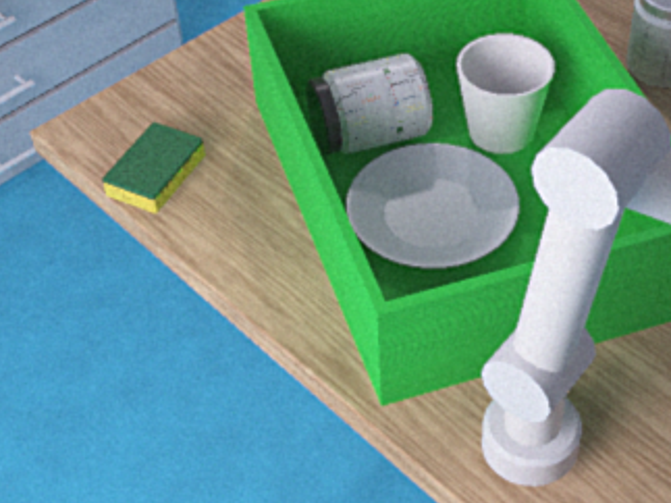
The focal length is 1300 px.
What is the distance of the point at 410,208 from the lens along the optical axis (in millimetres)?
1214

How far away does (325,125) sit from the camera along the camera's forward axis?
121.8cm

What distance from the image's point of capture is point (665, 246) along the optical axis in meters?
1.035

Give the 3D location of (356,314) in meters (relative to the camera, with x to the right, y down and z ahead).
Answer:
(0.018, 0.052, 1.077)

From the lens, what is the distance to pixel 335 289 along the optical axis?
3.768ft

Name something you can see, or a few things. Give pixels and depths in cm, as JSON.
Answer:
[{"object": "cup", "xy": [505, 75], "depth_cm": 127.7}, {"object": "plate", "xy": [433, 204], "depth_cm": 121.6}]

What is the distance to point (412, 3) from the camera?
129.0 centimetres

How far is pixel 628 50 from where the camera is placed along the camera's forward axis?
1.326 meters

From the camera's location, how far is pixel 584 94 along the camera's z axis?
124.3 cm

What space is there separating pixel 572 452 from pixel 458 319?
5.36 inches

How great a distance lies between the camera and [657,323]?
1111 mm

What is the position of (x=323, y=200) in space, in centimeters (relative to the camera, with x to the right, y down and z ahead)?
(-1.0, -4.2, 109.1)
